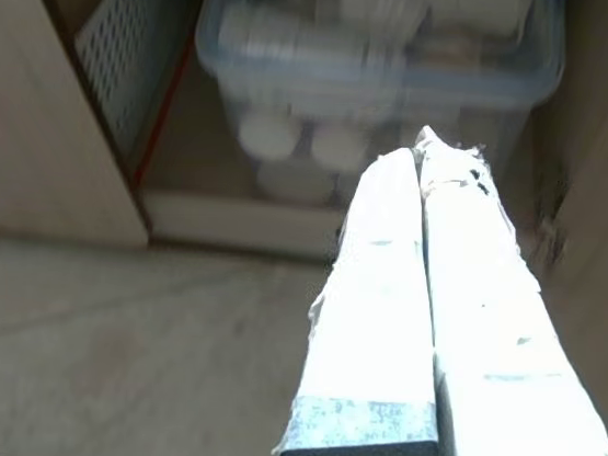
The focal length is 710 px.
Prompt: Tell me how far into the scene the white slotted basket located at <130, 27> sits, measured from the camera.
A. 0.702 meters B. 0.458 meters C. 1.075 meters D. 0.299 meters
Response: A. 0.702 meters

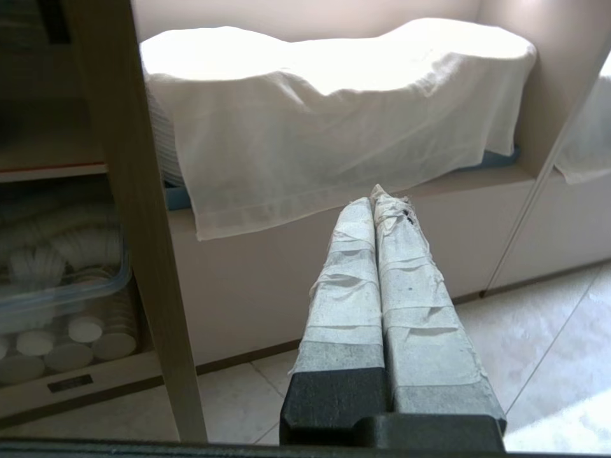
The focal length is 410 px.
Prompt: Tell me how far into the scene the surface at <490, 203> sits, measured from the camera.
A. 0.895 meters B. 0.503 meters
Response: A. 0.895 meters

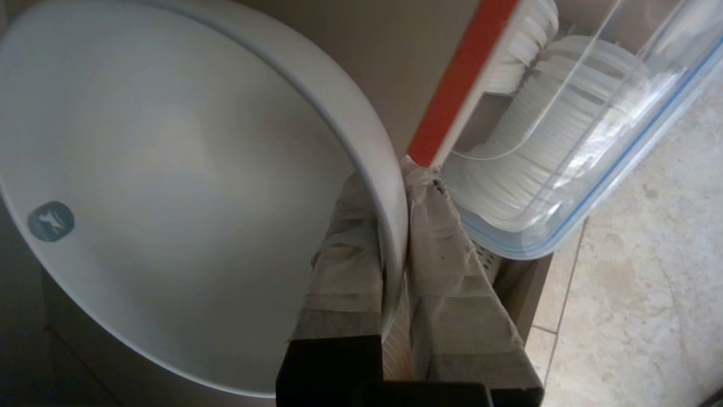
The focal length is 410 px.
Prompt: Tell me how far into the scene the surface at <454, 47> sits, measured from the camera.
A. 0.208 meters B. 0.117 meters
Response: B. 0.117 meters

